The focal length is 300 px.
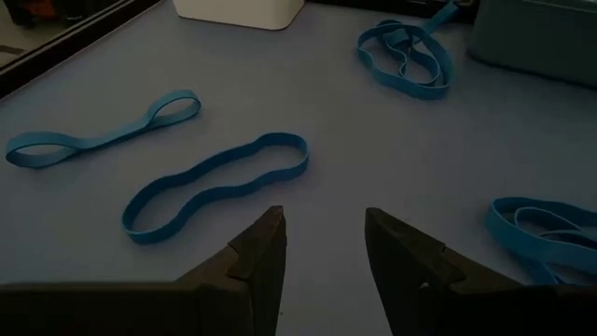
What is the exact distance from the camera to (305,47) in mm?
406

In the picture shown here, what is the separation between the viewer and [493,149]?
0.919 feet

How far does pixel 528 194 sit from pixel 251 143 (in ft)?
0.774

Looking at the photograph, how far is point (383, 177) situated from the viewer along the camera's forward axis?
255mm

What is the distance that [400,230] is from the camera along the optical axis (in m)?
0.086

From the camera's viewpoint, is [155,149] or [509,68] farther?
[509,68]

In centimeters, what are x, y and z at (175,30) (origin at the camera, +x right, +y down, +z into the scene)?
(-18.2, -20.4, 43.6)

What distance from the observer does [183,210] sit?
0.221 metres

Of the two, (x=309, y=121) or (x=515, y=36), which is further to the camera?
(x=515, y=36)

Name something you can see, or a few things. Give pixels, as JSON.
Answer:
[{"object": "band", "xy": [215, 185]}]

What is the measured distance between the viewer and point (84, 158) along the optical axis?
26.5 centimetres

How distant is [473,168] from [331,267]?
159 mm

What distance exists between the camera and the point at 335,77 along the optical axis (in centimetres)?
35.6

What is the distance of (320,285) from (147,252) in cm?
12.1

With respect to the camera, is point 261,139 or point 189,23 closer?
point 261,139

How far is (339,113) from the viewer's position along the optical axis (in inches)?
12.25

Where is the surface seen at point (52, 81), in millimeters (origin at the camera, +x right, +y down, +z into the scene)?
(-286, -103, 344)

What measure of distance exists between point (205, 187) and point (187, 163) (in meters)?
0.033
